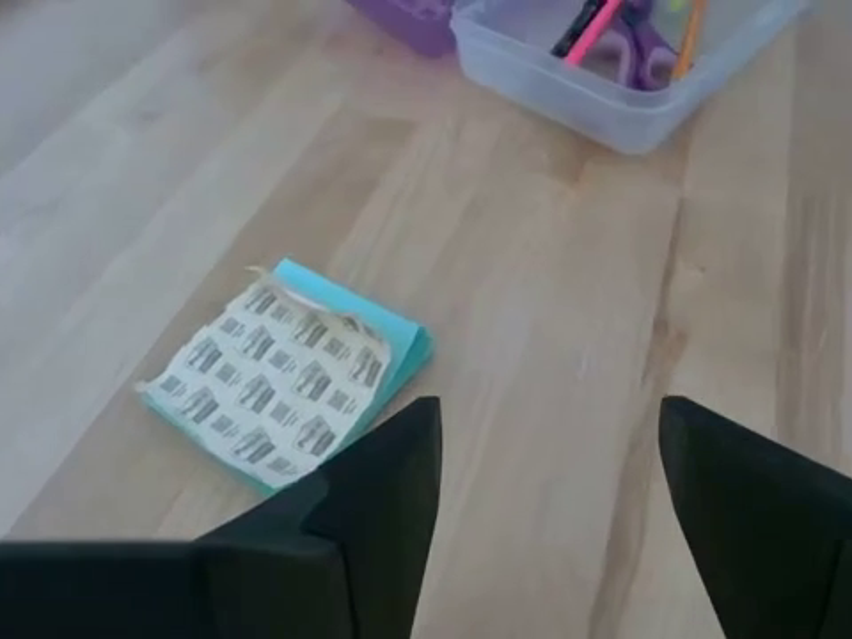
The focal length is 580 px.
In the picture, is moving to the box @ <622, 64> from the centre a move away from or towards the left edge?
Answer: Away from
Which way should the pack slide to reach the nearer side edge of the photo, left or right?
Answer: Left
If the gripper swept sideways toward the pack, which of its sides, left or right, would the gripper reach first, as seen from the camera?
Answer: Right
